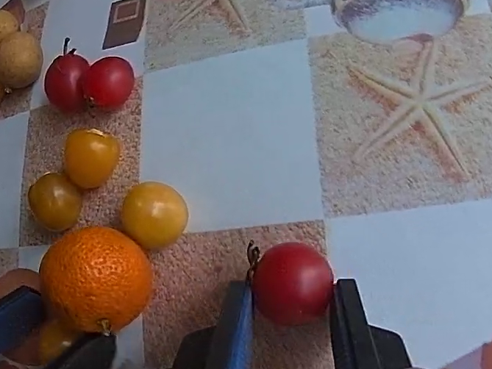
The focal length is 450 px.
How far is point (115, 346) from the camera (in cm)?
14.2
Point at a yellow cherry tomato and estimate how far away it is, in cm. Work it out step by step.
Position in the image: (154, 215)
Edges: (127, 194), (179, 235)
Size in the image = √((179 − 127)² + (235 − 194)²) = 66 px
True size ≈ 2.1 cm
Distance from the camera = focal length × true size ÷ size in the image = 450 × 2.1 ÷ 66 = 14.3 cm
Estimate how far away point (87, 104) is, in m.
0.162
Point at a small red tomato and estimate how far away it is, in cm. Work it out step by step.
Position in the image: (293, 276)
Edges: (293, 242), (293, 325)
Size in the image = 325 − 242 = 83 px
True size ≈ 2.2 cm
Distance from the camera = focal length × true size ÷ size in the image = 450 × 2.2 ÷ 83 = 11.9 cm
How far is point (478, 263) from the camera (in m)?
0.121
